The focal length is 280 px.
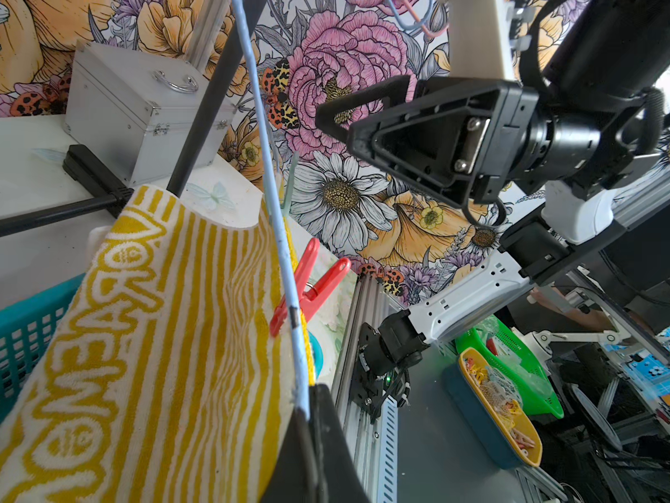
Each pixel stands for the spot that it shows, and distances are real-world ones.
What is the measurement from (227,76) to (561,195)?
0.425 metres

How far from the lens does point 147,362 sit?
0.768ft

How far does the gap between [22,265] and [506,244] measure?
0.692 m

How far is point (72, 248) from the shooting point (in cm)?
37.3

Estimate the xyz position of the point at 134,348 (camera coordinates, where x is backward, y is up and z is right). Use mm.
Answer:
(-235, -78, -174)

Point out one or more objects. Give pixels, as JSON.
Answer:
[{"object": "mint clothespin", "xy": [291, 185]}]

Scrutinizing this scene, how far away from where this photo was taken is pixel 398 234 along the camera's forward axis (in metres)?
0.818

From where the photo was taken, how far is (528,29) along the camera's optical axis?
19.1cm

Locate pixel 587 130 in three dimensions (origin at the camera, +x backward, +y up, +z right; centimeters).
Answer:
(-22.6, 8.7, 19.2)

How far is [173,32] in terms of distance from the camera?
62.8 cm

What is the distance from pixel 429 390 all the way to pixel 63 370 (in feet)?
2.292

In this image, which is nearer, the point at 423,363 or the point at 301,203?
the point at 423,363

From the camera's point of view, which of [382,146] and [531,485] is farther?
[531,485]

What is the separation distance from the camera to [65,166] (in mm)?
437

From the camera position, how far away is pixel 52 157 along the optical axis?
438 mm

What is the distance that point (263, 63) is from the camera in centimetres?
70.6

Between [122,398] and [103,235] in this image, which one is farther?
[103,235]

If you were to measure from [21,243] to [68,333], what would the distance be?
0.228 m
